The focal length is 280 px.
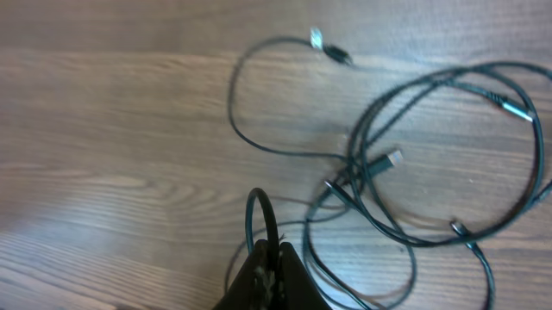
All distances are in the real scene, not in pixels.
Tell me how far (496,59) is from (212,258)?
377 millimetres

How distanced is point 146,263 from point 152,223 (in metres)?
0.061

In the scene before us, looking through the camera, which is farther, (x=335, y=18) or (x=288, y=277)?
(x=335, y=18)

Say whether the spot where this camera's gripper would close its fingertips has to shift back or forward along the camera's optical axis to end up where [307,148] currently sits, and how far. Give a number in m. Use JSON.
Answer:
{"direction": "forward", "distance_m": 0.216}

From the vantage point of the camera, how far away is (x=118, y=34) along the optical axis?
349 mm

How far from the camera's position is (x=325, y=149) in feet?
1.005

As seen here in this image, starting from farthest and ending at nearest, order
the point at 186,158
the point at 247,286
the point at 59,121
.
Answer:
1. the point at 59,121
2. the point at 186,158
3. the point at 247,286

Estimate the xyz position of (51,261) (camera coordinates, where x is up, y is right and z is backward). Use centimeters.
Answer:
(-16.5, -35.1, -43.1)

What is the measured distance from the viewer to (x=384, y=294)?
1.025 feet

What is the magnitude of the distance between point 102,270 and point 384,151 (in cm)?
42.5

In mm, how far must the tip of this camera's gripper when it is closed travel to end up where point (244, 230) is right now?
257

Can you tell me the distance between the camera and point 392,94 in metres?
0.283

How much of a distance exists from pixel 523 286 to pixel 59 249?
23.52 inches

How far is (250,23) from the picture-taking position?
0.308 metres

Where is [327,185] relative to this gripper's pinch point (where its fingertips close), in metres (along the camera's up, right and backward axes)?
(0.000, 0.057, -0.216)

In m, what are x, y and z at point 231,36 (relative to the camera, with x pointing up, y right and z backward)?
(0.134, -0.051, -0.315)

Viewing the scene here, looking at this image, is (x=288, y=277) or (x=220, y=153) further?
(x=220, y=153)

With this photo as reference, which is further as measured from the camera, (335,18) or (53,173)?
(53,173)

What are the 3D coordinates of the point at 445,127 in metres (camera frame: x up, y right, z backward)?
(0.028, 0.167, -0.275)

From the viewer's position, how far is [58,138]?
39.5cm

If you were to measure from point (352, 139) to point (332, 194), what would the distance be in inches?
2.51

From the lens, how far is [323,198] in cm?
31.4

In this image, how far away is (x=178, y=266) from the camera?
37.5 centimetres

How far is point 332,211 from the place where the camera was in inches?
12.37

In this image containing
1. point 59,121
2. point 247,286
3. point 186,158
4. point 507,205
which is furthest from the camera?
point 59,121

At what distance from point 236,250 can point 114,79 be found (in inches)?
10.61

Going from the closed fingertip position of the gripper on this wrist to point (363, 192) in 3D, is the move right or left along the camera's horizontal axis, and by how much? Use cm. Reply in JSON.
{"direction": "right", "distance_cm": 9.5}
